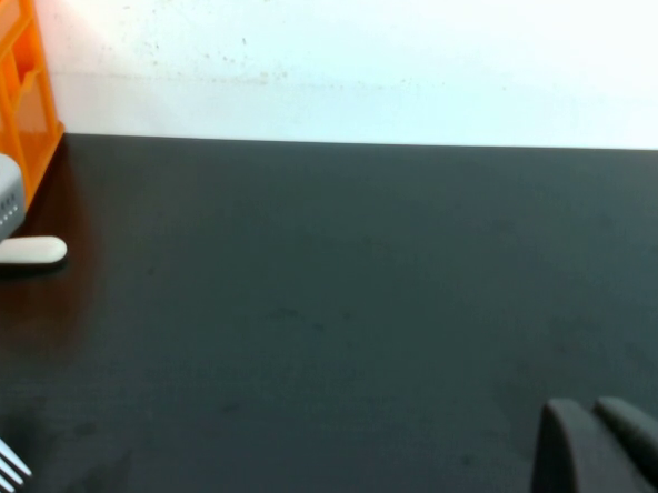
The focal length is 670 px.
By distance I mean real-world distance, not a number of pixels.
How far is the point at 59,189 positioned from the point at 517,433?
36.5 cm

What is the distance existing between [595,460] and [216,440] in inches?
11.11

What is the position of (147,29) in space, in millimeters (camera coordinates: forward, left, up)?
(573, 152, 182)

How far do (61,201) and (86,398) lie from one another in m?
0.188

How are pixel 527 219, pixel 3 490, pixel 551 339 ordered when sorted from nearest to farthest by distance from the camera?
pixel 3 490, pixel 551 339, pixel 527 219

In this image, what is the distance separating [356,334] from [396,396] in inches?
2.00

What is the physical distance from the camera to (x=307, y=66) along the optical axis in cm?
59.2

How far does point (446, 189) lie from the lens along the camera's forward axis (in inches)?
21.43

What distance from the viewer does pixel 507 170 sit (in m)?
0.571

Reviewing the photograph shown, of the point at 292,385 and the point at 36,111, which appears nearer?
the point at 292,385

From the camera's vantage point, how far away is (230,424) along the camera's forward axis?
355 millimetres

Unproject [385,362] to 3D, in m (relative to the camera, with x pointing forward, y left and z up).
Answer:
(0.396, -0.033, -0.069)

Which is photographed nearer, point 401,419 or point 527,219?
point 401,419

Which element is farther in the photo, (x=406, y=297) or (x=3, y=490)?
(x=406, y=297)

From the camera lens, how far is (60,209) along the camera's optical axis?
1.601 ft

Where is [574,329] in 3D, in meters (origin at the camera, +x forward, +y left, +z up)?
(0.431, -0.155, -0.053)

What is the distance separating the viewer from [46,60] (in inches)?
22.35

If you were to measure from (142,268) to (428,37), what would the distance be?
1.022 feet

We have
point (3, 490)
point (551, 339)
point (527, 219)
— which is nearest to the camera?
point (3, 490)

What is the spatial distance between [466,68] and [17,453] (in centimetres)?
45.8

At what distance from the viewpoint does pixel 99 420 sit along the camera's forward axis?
0.351m

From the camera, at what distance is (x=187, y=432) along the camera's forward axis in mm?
349

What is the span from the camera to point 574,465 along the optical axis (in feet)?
0.304
